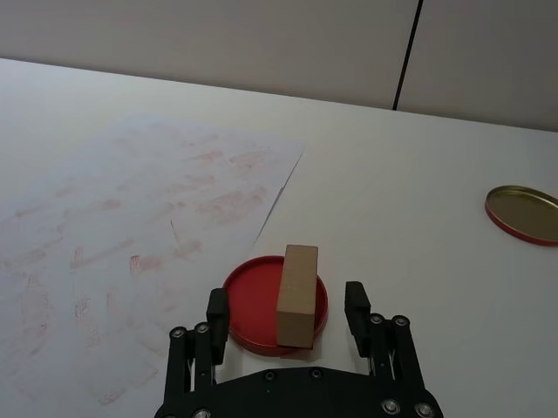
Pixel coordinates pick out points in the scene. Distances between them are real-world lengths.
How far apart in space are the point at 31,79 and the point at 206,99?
0.817ft

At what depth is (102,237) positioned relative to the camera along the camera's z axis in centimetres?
25.4

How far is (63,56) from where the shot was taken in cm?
48.9

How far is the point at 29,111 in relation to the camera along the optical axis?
1.293 ft

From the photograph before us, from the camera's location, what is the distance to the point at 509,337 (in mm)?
201

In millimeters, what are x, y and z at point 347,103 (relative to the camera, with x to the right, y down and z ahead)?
(87, -131, 422)

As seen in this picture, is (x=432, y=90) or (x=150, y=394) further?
(x=432, y=90)

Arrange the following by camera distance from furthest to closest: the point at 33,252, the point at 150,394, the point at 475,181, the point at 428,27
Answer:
the point at 428,27
the point at 475,181
the point at 33,252
the point at 150,394

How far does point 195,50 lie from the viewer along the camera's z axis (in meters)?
0.431

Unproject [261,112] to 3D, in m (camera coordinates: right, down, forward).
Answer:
(-0.019, -0.112, 0.398)

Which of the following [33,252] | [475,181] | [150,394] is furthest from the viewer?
[475,181]

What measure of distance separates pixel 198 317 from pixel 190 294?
18 mm

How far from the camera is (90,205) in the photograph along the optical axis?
279 millimetres

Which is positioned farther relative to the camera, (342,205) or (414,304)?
(342,205)

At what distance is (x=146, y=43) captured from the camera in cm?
44.2

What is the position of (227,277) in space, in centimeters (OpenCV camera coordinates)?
(-3.4, 4.6, 23.0)

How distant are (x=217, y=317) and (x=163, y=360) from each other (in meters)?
0.056

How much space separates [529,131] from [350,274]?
0.979 feet

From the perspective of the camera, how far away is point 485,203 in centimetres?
28.1

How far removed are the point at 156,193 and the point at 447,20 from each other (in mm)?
325

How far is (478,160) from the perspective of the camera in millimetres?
332

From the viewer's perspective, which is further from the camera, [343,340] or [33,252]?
[33,252]

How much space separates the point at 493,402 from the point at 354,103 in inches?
13.25
